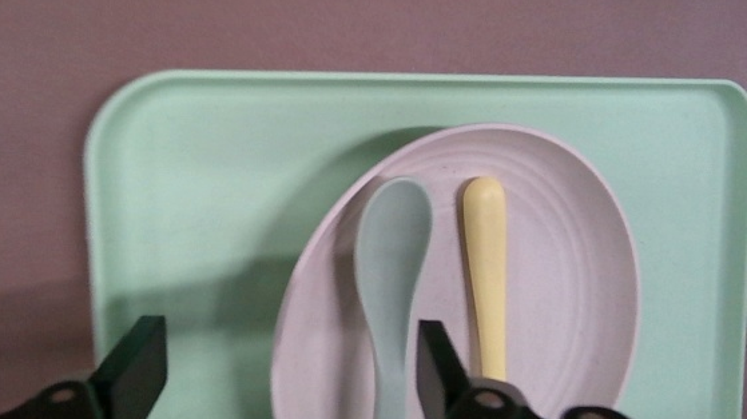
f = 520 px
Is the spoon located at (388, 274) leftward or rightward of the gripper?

Right, as far as I can tell.

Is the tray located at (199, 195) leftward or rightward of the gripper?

Left, as far as I can tell.

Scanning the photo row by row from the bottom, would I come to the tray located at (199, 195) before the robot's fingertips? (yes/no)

No.

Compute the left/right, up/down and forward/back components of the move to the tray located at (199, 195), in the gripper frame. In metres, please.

It's 0.040 metres to the left, 0.044 metres up and 0.048 metres forward in the gripper's frame.

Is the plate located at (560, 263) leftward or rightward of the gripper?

Right, as far as I can tell.

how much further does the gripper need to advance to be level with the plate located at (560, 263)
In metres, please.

That'd be 0.101 metres.

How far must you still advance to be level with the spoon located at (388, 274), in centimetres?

It's 5.0 centimetres.

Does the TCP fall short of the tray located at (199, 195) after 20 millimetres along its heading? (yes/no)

yes

